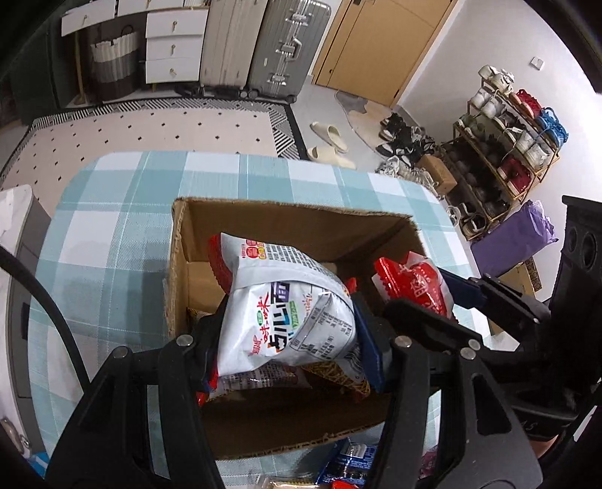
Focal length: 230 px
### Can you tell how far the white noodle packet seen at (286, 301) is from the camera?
9 cm

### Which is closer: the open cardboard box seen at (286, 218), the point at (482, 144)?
the open cardboard box seen at (286, 218)

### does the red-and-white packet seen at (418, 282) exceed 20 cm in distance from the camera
no

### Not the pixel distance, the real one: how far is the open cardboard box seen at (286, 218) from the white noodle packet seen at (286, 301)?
9 cm

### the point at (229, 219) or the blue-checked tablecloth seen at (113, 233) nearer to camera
the point at (229, 219)

